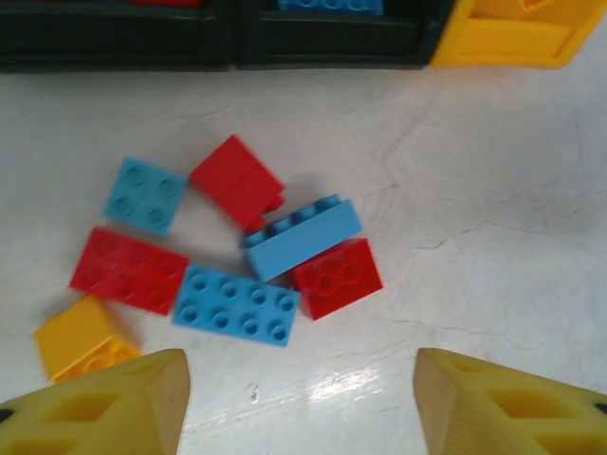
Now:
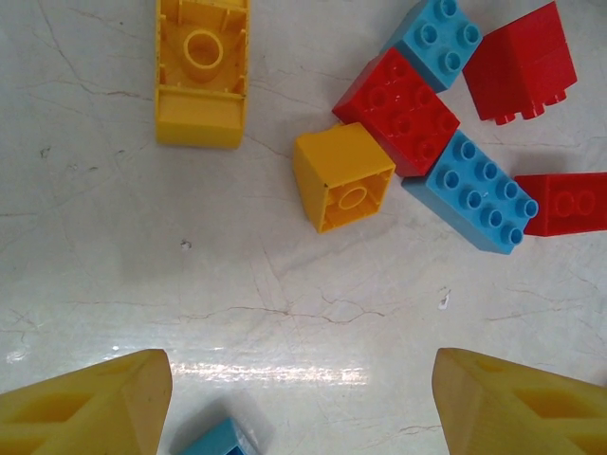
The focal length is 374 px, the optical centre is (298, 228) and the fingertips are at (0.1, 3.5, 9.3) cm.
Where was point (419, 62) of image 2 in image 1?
[129, 225]
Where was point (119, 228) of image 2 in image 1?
out of view
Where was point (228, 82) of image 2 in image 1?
out of view
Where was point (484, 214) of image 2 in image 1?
[242, 325]
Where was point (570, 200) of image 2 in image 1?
[332, 278]
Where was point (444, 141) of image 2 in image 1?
[175, 282]
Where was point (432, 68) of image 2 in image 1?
[143, 226]
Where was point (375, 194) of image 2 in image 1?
[125, 347]
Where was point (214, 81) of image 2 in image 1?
out of view
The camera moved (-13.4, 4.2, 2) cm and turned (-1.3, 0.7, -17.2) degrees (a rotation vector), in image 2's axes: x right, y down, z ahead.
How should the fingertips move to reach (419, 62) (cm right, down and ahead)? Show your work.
In image 1: (129, 225)
Lens distortion: small
Corrected for the turn = (129, 225) rotated by (1.3, -0.7, 17.2) degrees = (133, 166)
Shift in x = 133 − 419 = -286 px
Pixels from centre = 133 − 298 = -165 px
Depth = (focal length × move right − pixels from centre × move ahead) / shift = (374 × (-13.4) − (-165) × 2) / (-286) = (-5011.6 − (-330)) / (-286) = -4681.6 / (-286) = 16.4 cm
Right of the camera ≈ 5.4 cm
Down from the camera ≈ -7.4 cm
Offset = (right, down, depth) − fingertips = (5.4, -7.4, 16.4) − (0.1, 3.5, 9.3) = (5.3, -10.9, 7.1) cm
Is that point where the fingertips would close? no
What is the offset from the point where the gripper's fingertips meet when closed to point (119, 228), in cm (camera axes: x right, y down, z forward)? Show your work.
In image 1: out of view, so can't triangulate
Depth ≈ 14.5 cm
Right of the camera = (x − centre x) × depth / focal length = (119 − 298) × 14.5 / 374 = -6.9 cm
Down from the camera = (y − centre y) × depth / focal length = (228 − 228) × 14.5 / 374 = 0.0 cm
Offset = (right, down, depth) − fingertips = (-6.9, 0.0, 14.5) − (0.1, 3.5, 9.3) = (-7.0, -3.5, 5.2) cm
Is that point where the fingertips would close? no
